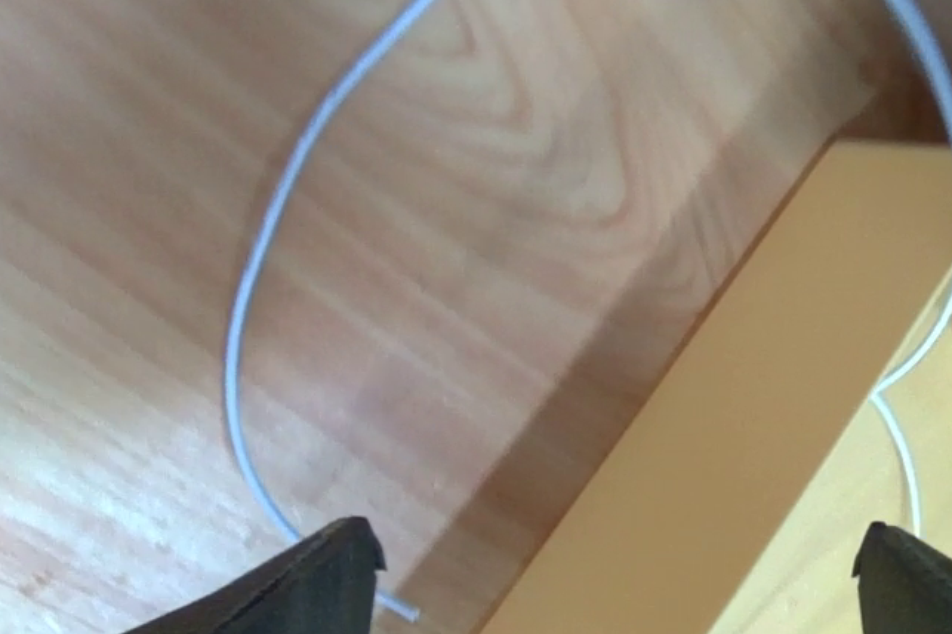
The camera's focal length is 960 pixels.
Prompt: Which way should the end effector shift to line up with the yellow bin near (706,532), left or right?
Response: right

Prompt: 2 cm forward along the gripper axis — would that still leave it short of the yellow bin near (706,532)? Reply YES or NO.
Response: YES

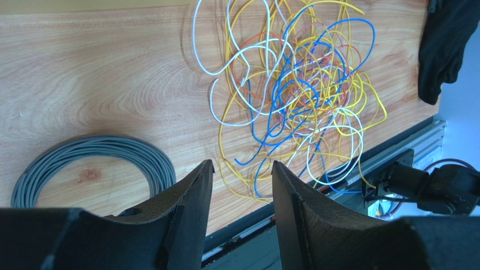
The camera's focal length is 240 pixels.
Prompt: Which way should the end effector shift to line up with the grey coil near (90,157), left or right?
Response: left

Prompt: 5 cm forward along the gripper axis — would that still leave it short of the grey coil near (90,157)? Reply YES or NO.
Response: NO

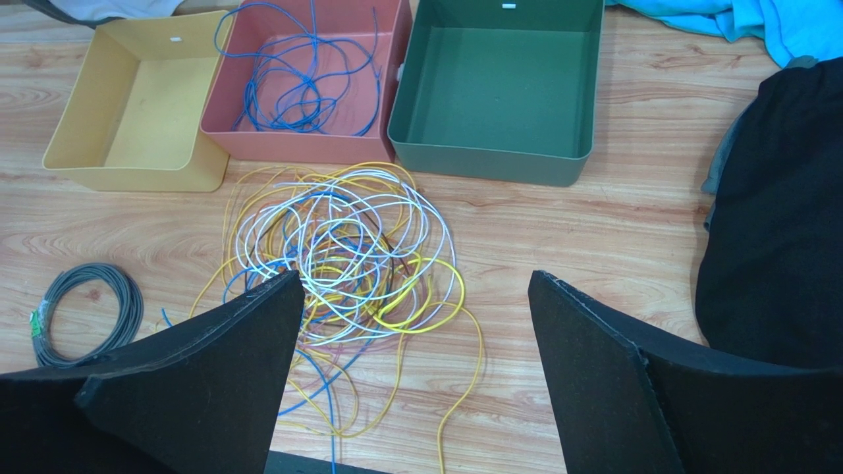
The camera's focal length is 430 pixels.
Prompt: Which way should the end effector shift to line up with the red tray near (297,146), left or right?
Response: left

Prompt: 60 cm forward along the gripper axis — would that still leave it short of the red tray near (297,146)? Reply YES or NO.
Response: NO

